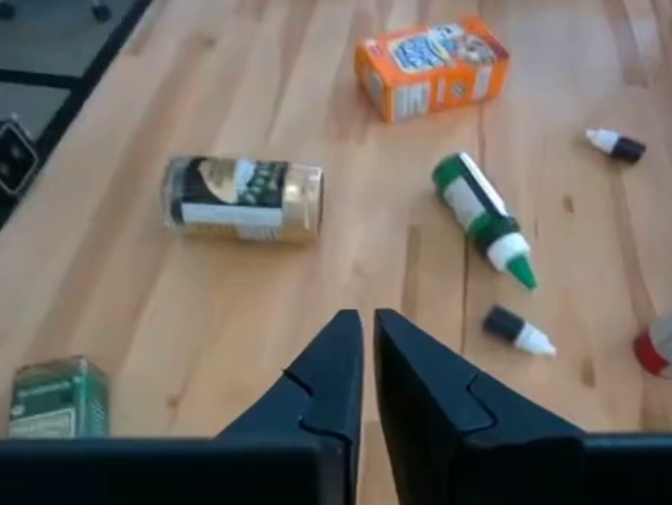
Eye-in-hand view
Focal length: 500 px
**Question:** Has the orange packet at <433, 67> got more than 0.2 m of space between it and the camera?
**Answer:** yes

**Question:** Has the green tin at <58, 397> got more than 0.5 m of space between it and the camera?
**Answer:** no

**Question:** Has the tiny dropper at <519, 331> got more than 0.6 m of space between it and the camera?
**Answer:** no

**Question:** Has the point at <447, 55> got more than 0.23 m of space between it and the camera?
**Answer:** yes

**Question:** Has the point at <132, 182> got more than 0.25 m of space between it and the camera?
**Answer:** yes

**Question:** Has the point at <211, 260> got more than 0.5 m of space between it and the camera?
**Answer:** no

